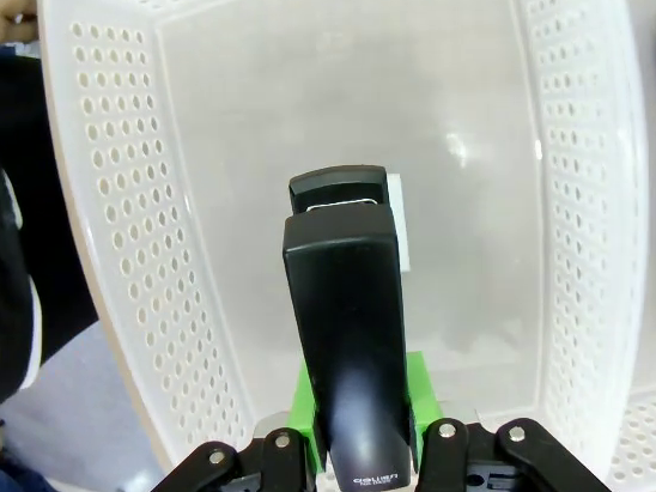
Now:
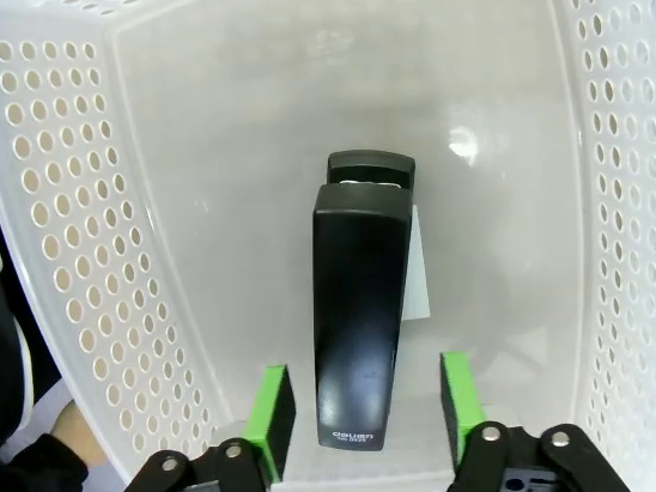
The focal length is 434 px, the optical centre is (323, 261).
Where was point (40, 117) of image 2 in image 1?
[102, 89]
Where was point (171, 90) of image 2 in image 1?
[205, 74]
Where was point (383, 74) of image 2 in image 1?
[376, 69]
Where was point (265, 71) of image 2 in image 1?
[282, 62]
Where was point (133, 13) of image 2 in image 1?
[176, 10]
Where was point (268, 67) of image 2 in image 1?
[285, 60]
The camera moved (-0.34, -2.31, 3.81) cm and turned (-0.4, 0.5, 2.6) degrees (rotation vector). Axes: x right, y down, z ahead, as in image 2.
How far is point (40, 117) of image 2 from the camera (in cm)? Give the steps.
In image 1: (102, 89)
Lens distortion: too large to triangulate
Depth ~ 12.3 cm
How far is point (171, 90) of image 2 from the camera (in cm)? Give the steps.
In image 1: (205, 74)
Lens distortion: too large to triangulate
Depth ~ 16.3 cm
